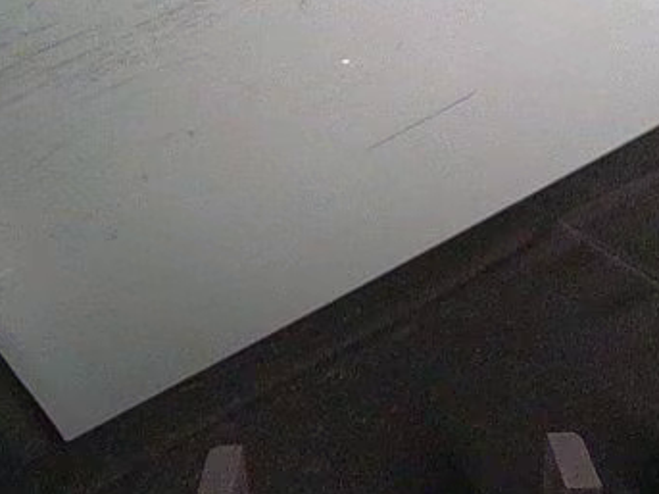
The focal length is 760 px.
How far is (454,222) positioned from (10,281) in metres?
0.441

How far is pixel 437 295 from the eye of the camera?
0.412 metres

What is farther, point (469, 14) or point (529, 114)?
point (529, 114)

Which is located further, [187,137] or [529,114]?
[529,114]

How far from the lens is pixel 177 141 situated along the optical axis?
27.31 inches

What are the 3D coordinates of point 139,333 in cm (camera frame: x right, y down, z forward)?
(-18.5, 8.3, 76.1)

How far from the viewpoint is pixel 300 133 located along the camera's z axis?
723 millimetres

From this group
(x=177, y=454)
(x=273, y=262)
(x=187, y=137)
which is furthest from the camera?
(x=273, y=262)

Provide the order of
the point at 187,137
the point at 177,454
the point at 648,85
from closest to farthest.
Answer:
1. the point at 177,454
2. the point at 187,137
3. the point at 648,85

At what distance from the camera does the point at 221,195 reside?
727 millimetres

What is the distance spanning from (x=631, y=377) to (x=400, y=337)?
116mm

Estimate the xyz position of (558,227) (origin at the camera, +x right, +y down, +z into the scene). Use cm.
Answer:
(12.7, -1.1, 41.6)

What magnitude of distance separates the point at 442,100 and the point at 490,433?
481 millimetres

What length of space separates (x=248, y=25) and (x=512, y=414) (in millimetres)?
455

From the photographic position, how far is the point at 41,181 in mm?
675

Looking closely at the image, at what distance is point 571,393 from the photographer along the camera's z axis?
33.5 centimetres

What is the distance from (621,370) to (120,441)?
0.857 feet

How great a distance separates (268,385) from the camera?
1.343 ft

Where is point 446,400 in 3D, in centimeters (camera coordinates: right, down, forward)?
(5.4, 7.0, 35.4)

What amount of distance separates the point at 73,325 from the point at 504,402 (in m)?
0.510

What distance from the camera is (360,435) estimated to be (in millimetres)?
356

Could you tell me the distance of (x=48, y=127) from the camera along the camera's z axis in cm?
65.8

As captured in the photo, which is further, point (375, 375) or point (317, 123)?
point (317, 123)
